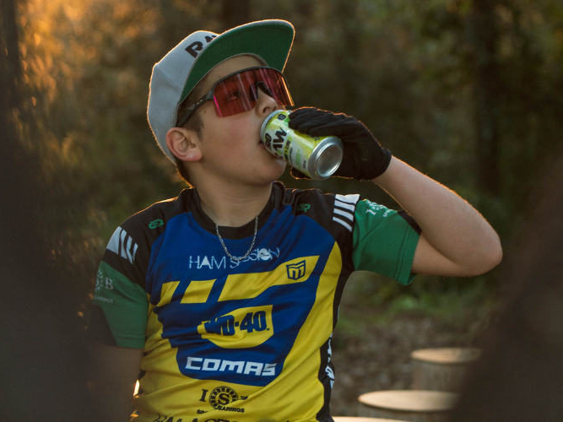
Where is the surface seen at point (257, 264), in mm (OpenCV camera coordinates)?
(-81, 177, 1914)

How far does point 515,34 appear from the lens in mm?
10283

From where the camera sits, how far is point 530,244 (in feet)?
1.73

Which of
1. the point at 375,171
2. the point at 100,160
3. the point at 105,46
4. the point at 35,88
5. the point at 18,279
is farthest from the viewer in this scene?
the point at 105,46

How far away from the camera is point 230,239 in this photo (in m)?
1.98

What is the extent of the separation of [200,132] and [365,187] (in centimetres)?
1061

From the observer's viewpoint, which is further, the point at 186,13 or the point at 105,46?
the point at 105,46

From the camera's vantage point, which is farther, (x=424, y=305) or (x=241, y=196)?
(x=424, y=305)

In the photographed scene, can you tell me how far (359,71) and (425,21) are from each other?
3563mm

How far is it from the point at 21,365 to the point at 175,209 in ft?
4.30

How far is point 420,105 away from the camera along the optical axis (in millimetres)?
15374

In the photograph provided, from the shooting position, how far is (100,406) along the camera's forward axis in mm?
919

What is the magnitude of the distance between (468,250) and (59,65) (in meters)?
2.38

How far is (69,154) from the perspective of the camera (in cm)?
199

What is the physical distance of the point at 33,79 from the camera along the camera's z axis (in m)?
1.27

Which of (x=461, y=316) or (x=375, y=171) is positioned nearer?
(x=375, y=171)

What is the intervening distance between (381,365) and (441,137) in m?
10.1

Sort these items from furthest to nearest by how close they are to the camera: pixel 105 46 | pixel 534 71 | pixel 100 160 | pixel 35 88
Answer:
pixel 105 46 > pixel 534 71 > pixel 100 160 > pixel 35 88

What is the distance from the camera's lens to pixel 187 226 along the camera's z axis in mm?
1993

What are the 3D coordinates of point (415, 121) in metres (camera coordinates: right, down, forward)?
(3.51, -2.35, 15.22)

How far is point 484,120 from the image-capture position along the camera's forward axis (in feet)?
33.6

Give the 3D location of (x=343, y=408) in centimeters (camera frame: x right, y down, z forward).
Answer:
(58, 183, 537)

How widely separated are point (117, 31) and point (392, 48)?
7115mm
